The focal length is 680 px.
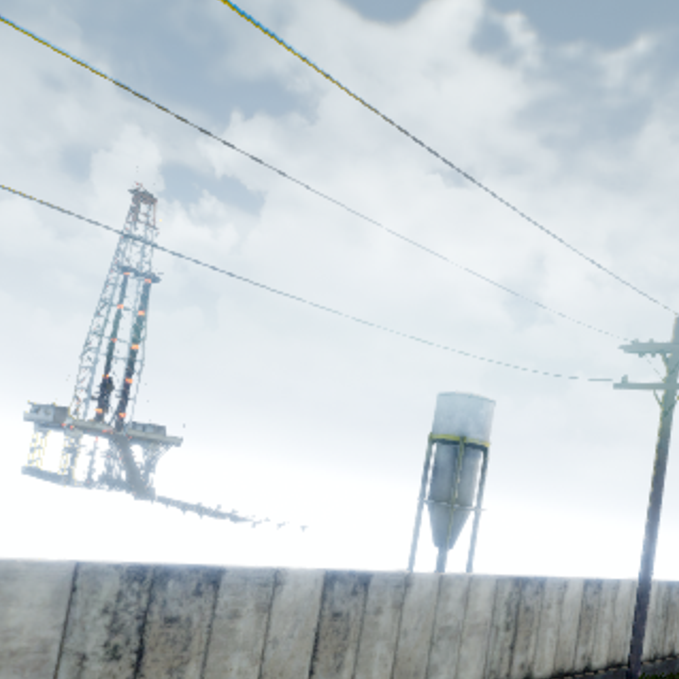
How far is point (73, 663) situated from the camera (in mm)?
9362

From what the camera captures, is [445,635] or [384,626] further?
[445,635]

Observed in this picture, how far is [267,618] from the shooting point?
38.4 feet

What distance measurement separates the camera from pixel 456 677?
50.5 ft

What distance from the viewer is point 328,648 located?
499 inches

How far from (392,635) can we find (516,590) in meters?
4.88

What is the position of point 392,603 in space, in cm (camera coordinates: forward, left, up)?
(1395, -116, -578)

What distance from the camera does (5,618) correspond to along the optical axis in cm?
882

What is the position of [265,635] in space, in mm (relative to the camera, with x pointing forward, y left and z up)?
(11645, 1323, -5387)

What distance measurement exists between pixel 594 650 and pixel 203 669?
1485cm

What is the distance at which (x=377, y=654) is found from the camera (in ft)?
44.6

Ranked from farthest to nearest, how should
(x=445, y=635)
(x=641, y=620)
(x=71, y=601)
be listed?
1. (x=445, y=635)
2. (x=641, y=620)
3. (x=71, y=601)

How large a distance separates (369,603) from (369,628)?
54cm

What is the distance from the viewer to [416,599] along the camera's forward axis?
1447cm

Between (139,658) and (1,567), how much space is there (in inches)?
104

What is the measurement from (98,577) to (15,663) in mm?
1484

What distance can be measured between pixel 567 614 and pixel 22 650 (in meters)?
15.6

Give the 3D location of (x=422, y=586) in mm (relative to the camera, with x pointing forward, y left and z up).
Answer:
(14639, -1882, -5669)

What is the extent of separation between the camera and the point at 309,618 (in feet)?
40.6

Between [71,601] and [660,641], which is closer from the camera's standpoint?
[71,601]

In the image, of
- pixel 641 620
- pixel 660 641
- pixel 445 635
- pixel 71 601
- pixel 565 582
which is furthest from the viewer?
pixel 660 641

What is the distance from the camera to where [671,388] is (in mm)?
13414

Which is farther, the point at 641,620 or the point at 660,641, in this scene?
the point at 660,641
